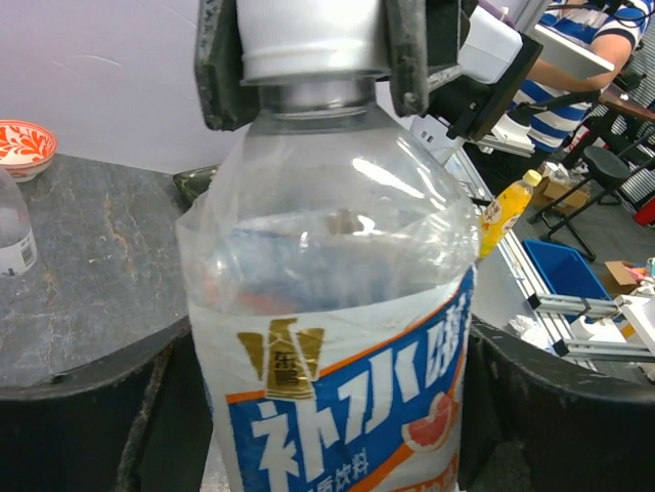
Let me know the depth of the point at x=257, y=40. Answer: Measured from the camera, the point at x=257, y=40 is 74 millimeters away.
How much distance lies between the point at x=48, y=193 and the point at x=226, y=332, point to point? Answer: Straight-line distance, the point at x=48, y=193 to the point at x=226, y=332: 718 millimeters.
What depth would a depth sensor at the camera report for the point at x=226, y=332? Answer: Measured from the camera, the point at x=226, y=332 is 70 millimeters away.
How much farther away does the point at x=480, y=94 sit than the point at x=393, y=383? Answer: Seen from the camera, the point at x=480, y=94 lies further off than the point at x=393, y=383 by about 393 millimeters.
